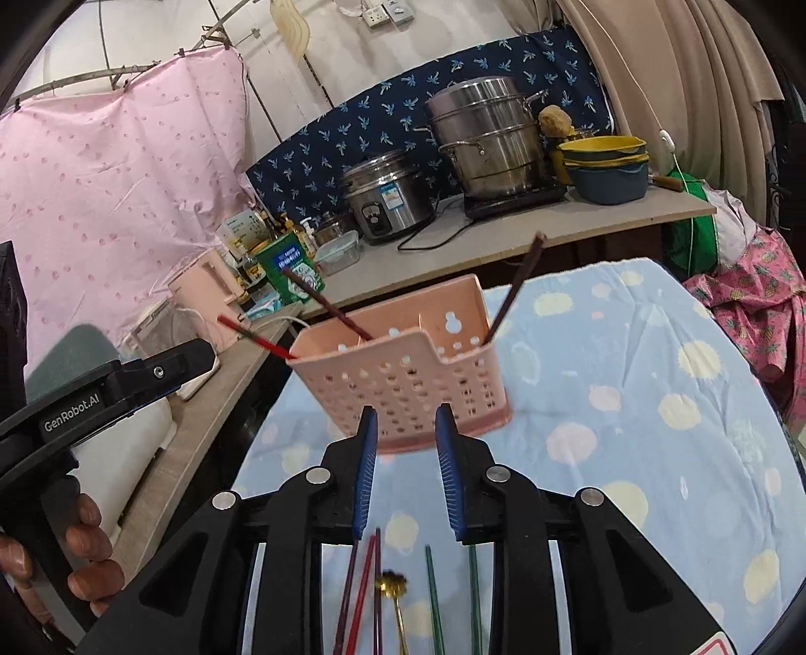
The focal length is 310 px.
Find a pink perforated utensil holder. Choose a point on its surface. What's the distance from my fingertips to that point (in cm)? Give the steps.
Where the fingertips would meet: at (407, 425), depth ≈ 12.9 cm
Pink perforated utensil holder: at (426, 357), depth ≈ 25.7 cm
Forward = object depth − fingertip depth = 25.7 − 12.9 = 12.8 cm
Right of the fingertips ≈ 1.7 cm
Down from the fingertips ≈ -2.1 cm
Total distance = √(forward² + right² + down²) = √(12.8² + 1.7² + (-2.1)²) = 13.1 cm
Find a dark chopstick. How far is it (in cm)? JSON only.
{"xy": [535, 249], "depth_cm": 17.9}
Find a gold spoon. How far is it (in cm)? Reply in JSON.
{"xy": [390, 583], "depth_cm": 20.5}
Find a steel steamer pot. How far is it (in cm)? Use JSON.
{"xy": [482, 124], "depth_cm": 60.6}
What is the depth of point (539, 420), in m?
0.29
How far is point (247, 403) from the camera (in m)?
0.70
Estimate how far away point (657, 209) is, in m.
0.47
